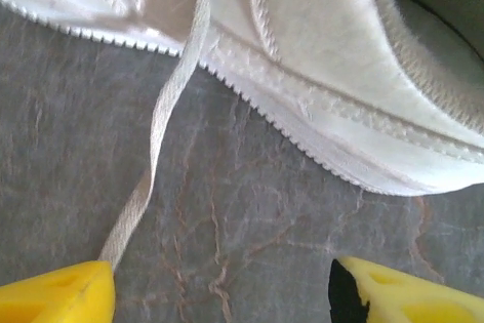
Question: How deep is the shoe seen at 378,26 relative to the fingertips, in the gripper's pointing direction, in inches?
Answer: 0.9 in

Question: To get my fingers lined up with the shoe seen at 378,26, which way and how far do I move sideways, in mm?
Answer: right: 36 mm

